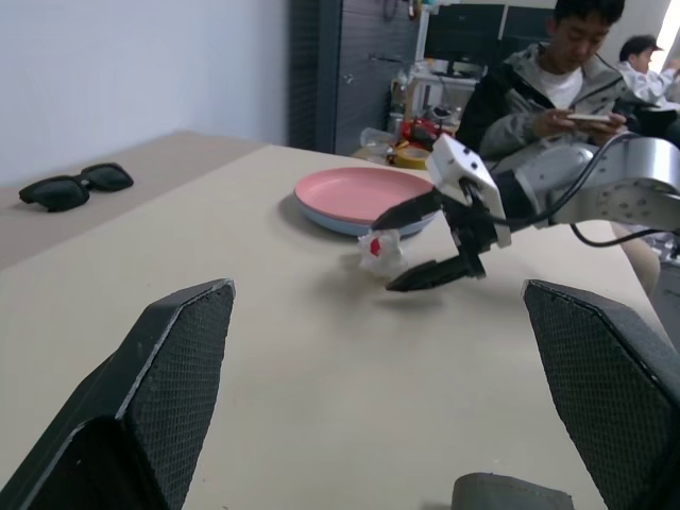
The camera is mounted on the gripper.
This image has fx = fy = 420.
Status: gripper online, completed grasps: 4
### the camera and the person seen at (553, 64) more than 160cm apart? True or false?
False.

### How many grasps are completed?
4 grasps

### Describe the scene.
A robot arm with a black gripper reaches over a pale table toward a small translucent white and red item near a pink plate stacked on a blue one. Black sunglasses lie on the left, and the dark jaws of another gripper frame the foreground. Behind the table, a person looks at a handheld device, with another person and monitors farther back.

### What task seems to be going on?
A robot arm appears to be picking up or placing a small red and white item beside some plates on the table.

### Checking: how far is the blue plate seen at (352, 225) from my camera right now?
It's about 46.7cm away.

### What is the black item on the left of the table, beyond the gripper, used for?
It is a pair of sunglasses, normally worn to shield the eyes from bright light.

